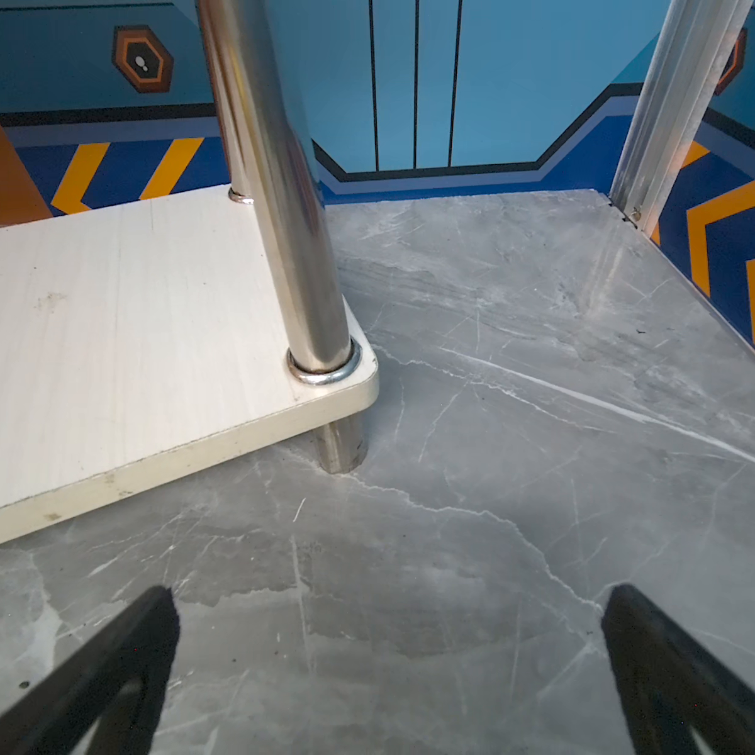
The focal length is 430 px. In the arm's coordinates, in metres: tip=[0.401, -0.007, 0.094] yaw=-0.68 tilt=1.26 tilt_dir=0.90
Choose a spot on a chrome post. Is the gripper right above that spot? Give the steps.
Chrome post: at (324, 352)
Where the gripper would land: (395, 692)
Error right in the picture ≈ -0.025 m
Error up in the picture ≈ 0.085 m
Picture right, in the arm's axes = (cos(yaw), sin(yaw)) = (cos(-0.68), sin(-0.68)) = (0.778, -0.629)
Picture up, in the arm's axes = (-sin(yaw), cos(yaw)) = (0.629, 0.778)
Move = error right · picture right + error up · picture up = -0.025 · (0.778, -0.629) + 0.085 · (0.629, 0.778) = (0.034, 0.082) m
Goal = tip + move = (0.401, -0.007) + (0.034, 0.082) = (0.435, 0.075) m
Length of the move = √(0.034² + 0.082²) = 0.089 m
Lined up (within 0.02 m)? 0.089 ≥ 0.02, so no
